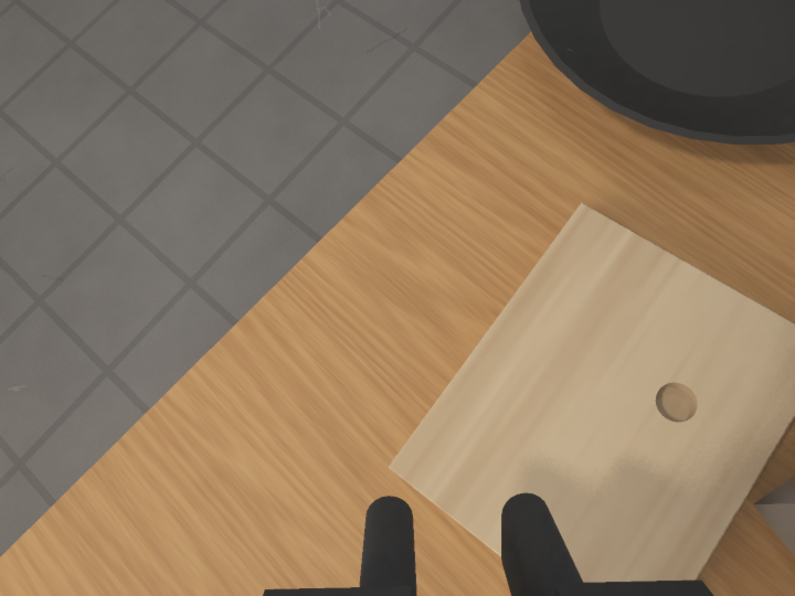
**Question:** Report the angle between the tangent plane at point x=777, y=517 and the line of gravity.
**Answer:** about 0°

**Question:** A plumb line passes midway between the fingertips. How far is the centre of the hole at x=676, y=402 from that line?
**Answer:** about 70 mm

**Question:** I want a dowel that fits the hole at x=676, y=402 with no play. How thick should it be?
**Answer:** about 11 mm

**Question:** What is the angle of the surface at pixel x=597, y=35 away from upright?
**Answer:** about 61°

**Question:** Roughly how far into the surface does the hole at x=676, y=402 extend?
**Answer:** about 7 mm

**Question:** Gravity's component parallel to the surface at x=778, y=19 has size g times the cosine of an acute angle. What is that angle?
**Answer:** about 90°

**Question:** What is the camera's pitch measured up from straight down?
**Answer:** about 20°

